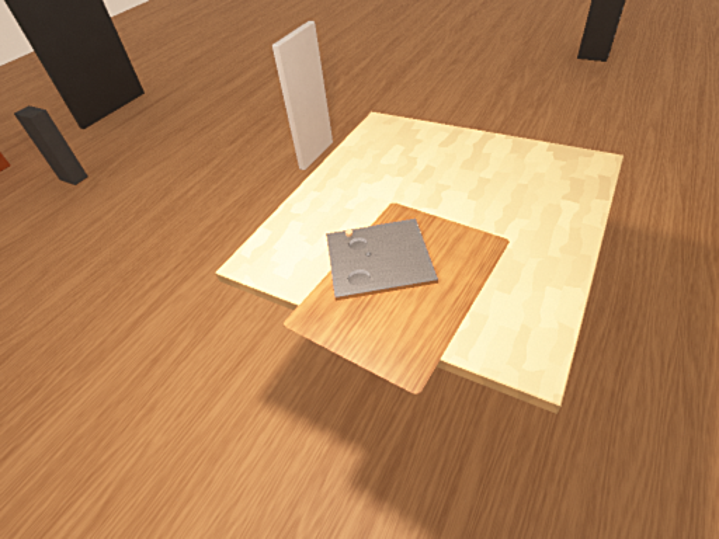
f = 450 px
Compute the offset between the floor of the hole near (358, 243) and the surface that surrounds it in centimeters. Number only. 1
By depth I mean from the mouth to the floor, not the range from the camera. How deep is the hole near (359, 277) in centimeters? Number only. 1
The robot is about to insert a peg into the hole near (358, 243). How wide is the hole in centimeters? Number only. 4
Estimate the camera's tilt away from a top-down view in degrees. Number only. 44
